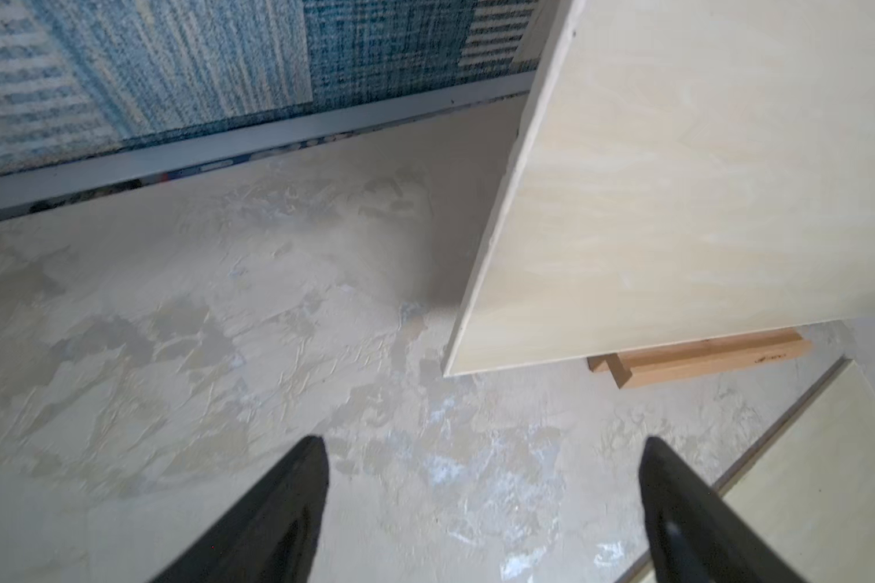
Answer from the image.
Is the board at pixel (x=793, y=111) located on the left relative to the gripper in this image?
nope
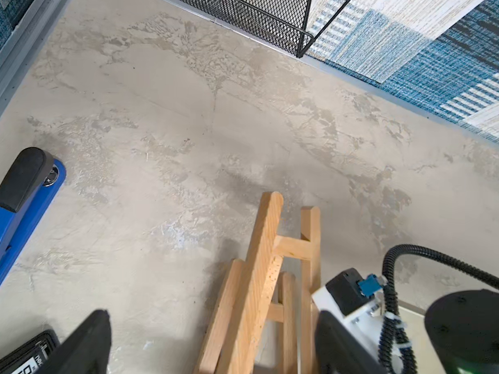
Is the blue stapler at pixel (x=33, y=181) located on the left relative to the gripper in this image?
yep
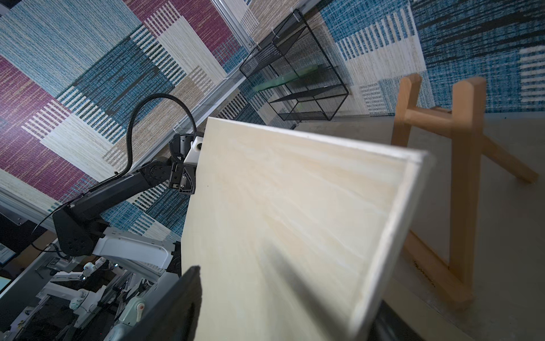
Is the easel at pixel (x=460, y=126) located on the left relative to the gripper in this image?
nope
